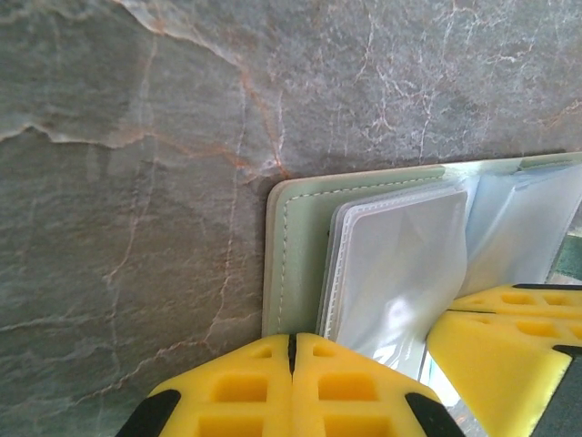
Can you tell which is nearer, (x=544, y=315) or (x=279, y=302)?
(x=279, y=302)

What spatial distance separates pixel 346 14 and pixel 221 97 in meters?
0.033

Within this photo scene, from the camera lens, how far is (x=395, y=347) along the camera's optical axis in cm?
11.3

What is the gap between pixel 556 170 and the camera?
0.143m

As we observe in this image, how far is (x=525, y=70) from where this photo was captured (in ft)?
0.379

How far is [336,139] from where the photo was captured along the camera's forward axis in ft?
0.272

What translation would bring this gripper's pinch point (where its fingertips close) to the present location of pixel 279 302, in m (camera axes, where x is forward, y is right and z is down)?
(-0.007, -0.003, -0.014)

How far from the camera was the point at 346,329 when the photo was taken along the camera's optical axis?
0.309 ft

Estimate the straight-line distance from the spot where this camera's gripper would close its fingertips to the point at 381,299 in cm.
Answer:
2.8

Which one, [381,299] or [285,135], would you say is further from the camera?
[381,299]

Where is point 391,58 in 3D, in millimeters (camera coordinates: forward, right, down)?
(84, 25, -38)

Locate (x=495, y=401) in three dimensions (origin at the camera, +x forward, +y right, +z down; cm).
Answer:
(10.2, 6.0, 5.2)

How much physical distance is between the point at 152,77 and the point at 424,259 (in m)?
0.085

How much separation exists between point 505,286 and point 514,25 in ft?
0.304

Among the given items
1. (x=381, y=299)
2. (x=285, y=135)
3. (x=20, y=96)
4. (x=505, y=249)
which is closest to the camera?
(x=20, y=96)

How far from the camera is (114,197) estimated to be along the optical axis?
0.200 ft

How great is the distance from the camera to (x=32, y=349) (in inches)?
2.43

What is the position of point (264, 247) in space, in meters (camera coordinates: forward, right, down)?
(0.082, -0.005, 0.006)

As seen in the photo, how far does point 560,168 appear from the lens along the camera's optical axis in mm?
145

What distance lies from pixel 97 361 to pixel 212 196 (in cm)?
3.9

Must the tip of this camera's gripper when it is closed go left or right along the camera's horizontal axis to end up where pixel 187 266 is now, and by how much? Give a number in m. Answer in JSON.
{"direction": "left", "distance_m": 0.021}

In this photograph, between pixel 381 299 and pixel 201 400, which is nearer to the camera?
pixel 201 400

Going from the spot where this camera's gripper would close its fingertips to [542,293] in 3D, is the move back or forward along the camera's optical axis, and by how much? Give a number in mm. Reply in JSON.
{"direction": "forward", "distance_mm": 36}

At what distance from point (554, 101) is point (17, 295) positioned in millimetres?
172

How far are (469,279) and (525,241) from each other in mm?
39

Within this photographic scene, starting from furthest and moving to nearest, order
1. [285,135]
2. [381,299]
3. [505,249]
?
[505,249]
[381,299]
[285,135]

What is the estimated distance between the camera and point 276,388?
2.56 inches
